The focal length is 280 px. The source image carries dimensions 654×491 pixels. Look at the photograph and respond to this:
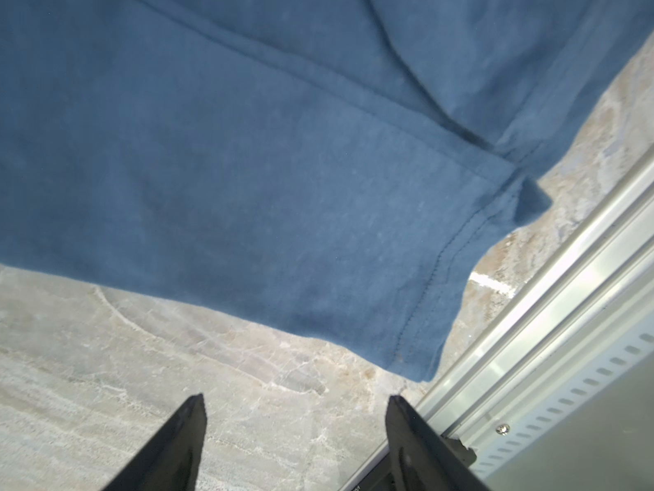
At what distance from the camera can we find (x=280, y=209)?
11.0cm

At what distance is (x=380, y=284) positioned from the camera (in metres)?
0.139

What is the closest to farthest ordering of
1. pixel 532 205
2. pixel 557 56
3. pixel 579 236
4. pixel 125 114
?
1. pixel 125 114
2. pixel 557 56
3. pixel 532 205
4. pixel 579 236

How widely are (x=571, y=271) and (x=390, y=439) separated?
0.459ft

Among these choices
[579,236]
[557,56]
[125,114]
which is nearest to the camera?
[125,114]

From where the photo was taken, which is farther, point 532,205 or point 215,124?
point 532,205

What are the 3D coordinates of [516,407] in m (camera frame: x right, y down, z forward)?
(0.142, 0.115, 0.225)

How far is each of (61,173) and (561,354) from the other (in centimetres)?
28.8

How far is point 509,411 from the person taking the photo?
0.744ft

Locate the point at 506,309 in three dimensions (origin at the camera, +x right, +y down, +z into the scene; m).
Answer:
(0.101, 0.035, 0.171)

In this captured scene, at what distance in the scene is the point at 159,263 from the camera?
11.2 cm

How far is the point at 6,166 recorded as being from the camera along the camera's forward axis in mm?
83

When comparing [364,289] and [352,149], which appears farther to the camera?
[364,289]

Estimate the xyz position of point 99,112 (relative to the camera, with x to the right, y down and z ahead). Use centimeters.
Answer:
(-7.4, -4.0, 8.2)

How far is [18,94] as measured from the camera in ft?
0.245

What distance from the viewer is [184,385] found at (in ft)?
0.493

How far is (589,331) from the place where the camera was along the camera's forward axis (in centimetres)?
19.5

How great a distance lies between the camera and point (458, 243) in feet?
0.451

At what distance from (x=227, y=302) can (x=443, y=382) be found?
154 mm

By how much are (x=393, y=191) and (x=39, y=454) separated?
257mm

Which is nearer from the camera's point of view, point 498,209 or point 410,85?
point 410,85

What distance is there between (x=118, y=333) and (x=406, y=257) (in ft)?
0.473

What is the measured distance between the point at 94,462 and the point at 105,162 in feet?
0.650
